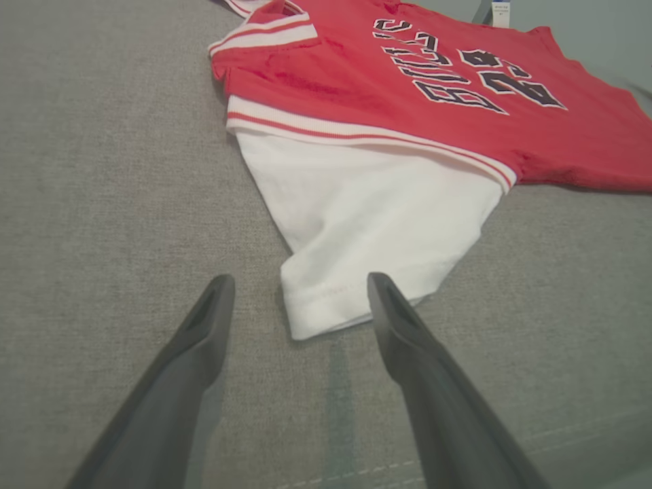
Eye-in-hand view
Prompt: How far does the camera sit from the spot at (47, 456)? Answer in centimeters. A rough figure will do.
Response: Roughly 9cm.

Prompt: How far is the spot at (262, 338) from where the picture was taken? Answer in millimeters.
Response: 120mm from the camera.

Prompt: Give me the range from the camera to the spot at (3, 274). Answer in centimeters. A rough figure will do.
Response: The depth is 11cm.

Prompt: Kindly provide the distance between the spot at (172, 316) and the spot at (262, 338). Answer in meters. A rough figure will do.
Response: About 0.03m.

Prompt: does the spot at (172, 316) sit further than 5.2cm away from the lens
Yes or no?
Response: Yes.

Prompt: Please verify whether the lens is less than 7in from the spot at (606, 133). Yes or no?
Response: No.

